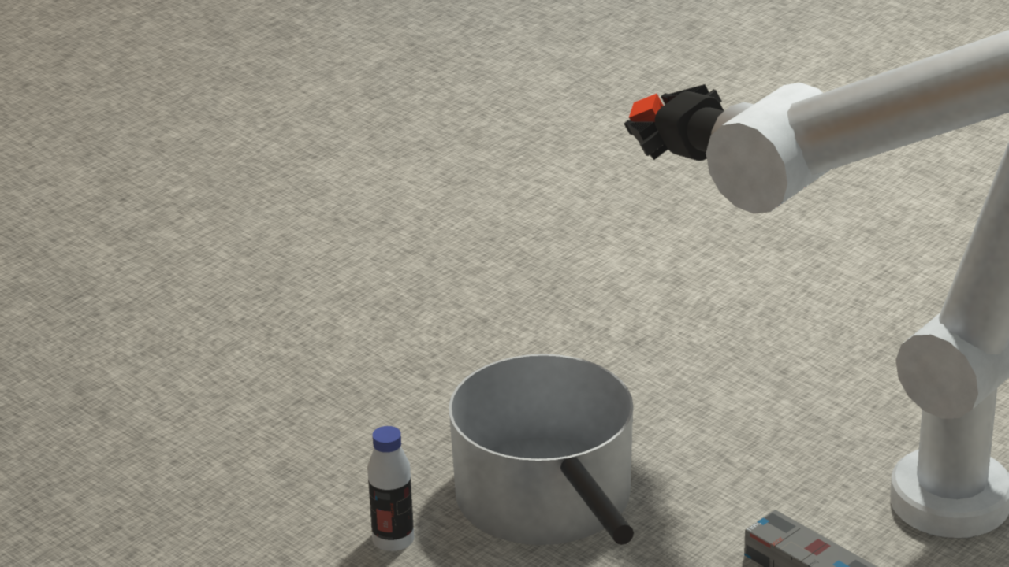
Q1. What's the distance from my viewpoint to the pot at <540, 427>, in m? A rough figure will do. Reply in plain English.
A1. Roughly 2.7 m from the viewpoint.

Q2. What's the distance from my viewpoint to the block at <645, 109>, in m? A rough figure will do. Reply in plain English.
A2. Roughly 2.7 m from the viewpoint.

Q3. What's the distance from my viewpoint to the bottle at <390, 491>, in m? A rough figure will do. Reply in plain English.
A3. Roughly 2.5 m from the viewpoint.

